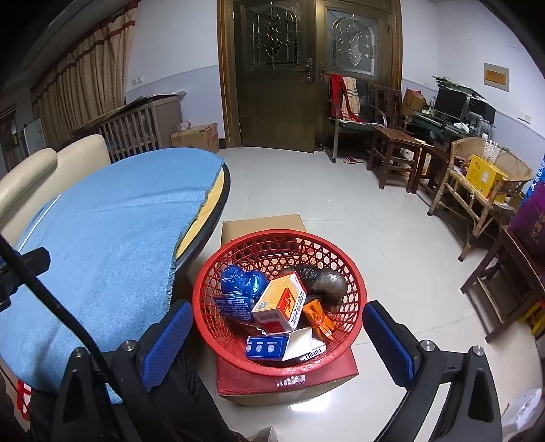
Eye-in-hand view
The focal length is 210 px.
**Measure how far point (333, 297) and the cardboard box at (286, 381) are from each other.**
16.6 cm.

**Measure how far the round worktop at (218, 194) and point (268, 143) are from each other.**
232.7 cm.

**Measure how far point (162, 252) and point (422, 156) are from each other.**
193.9 cm.

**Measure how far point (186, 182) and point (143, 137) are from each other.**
202.6 cm.

